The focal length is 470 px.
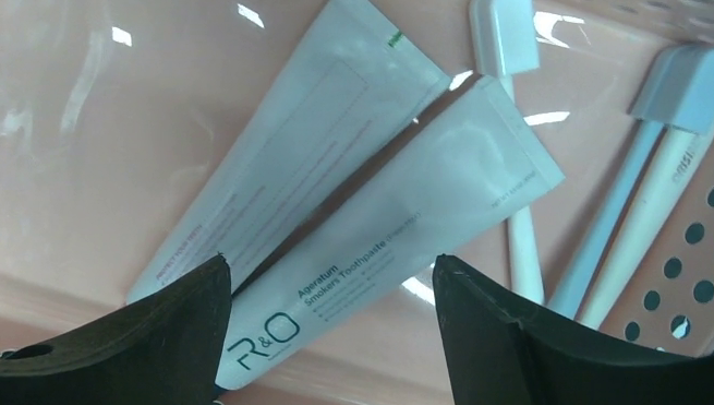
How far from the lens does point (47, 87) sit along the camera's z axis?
0.17 meters

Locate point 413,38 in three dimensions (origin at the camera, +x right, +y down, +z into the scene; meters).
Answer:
(0.019, -0.056, 0.164)

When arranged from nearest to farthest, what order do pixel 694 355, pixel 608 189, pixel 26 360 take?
pixel 26 360 → pixel 694 355 → pixel 608 189

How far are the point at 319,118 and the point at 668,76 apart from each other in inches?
4.62

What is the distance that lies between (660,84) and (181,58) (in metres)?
0.16

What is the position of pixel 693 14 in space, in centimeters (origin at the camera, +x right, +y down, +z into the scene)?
(8.9, -5.0, 12.7)

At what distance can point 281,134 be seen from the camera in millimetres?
173

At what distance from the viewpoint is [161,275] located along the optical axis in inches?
7.73

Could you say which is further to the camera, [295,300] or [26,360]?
[295,300]

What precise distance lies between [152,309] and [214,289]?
0.03m

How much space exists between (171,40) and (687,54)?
0.17 m

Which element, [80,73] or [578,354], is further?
[80,73]

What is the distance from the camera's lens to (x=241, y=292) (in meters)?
0.18

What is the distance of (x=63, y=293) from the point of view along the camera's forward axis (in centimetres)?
20.1

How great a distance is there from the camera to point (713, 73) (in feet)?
0.49

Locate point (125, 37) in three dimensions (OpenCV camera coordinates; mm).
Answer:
(-82, -58, 163)

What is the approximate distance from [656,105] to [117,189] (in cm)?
19.9

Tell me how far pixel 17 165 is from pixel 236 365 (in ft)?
0.38

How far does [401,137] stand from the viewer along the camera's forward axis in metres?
0.17

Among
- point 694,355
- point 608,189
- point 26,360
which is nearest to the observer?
point 26,360

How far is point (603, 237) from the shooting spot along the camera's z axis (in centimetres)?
18.3

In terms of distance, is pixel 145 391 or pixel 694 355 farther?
pixel 694 355

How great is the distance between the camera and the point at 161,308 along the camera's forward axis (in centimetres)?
9.6
